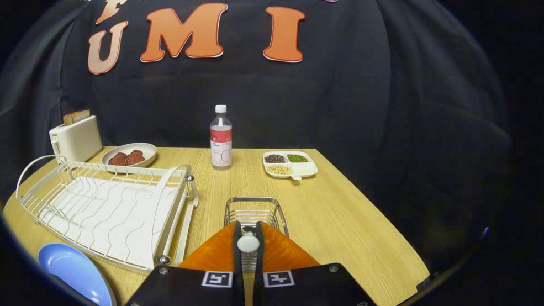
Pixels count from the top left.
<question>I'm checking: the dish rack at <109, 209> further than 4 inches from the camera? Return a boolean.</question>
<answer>True</answer>
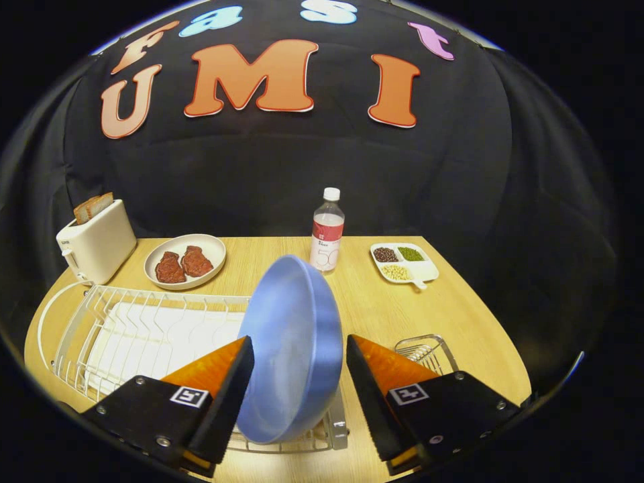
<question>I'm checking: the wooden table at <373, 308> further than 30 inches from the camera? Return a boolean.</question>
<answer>False</answer>
